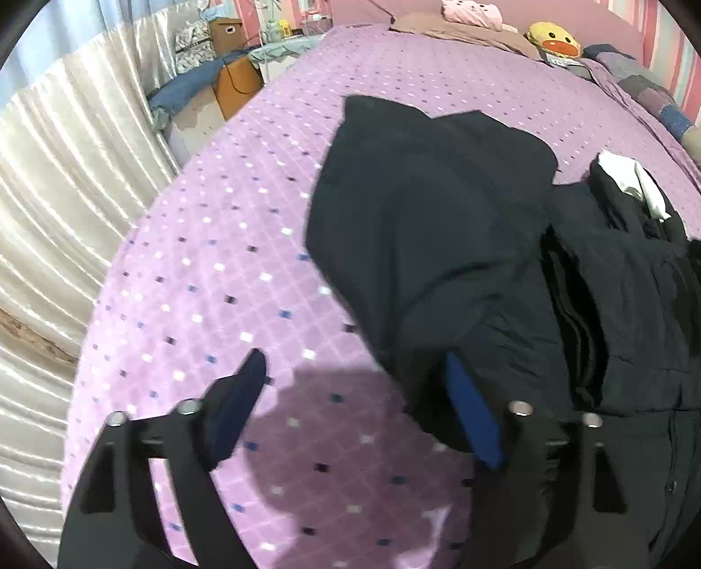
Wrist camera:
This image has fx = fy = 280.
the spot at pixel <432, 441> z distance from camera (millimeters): 173
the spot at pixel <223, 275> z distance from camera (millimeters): 269
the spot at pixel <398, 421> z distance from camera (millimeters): 184
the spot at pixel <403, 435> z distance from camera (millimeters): 179
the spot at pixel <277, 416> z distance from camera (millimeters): 194
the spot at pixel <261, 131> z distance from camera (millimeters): 433
